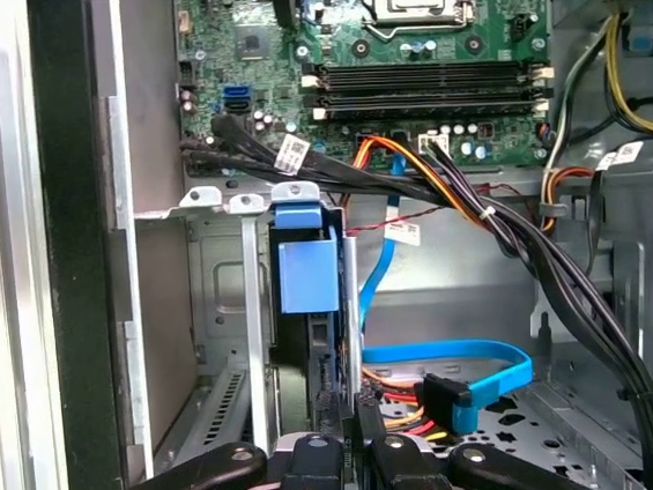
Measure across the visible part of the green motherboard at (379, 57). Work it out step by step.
Real size ≈ 24.2 cm
Edge pixels: (178, 57), (547, 57)
Size in pixels = 547 - 178 = 369 px
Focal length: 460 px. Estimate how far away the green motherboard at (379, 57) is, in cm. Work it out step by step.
Depth = focal length × real size / size in pixels = 460 × 24.2 / 369 = 30.2 cm
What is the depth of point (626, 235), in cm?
23.4
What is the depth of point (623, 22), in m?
0.304
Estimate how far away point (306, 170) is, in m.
0.239
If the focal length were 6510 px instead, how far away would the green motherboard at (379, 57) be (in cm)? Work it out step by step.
Depth = focal length × real size / size in pixels = 6510 × 24.2 / 369 = 426.9 cm
